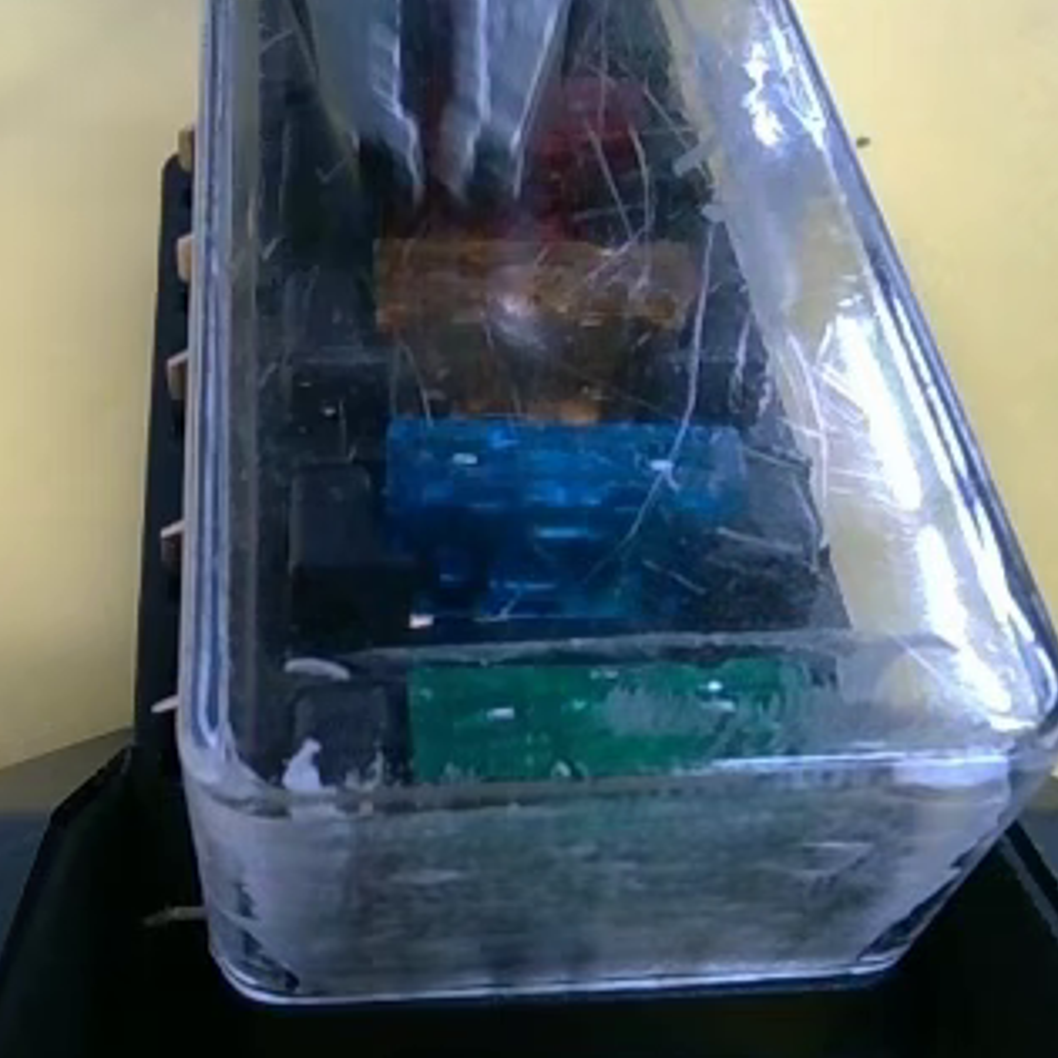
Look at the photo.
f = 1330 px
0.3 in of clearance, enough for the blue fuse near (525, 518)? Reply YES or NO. NO.
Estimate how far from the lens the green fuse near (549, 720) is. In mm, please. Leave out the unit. 62
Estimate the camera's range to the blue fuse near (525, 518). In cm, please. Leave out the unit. 7.3
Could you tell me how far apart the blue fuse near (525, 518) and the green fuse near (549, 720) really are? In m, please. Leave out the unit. 0.015
